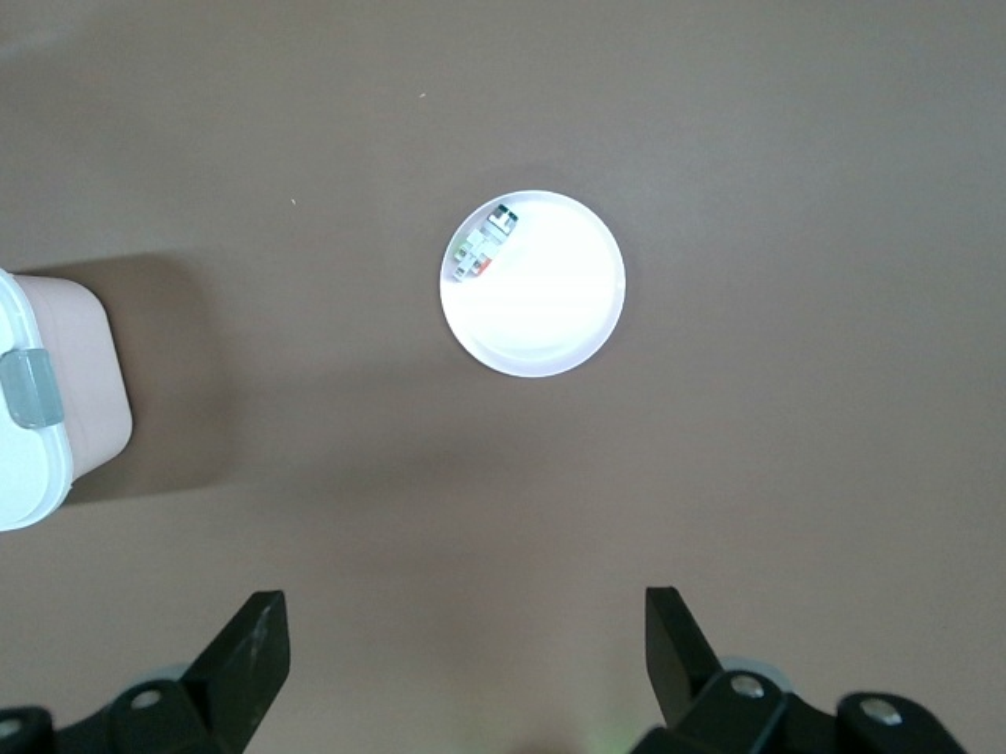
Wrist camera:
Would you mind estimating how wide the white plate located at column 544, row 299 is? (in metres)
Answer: about 0.187 metres
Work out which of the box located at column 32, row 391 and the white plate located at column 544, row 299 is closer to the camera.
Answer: the box
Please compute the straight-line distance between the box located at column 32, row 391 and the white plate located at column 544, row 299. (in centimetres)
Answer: about 45.8 centimetres
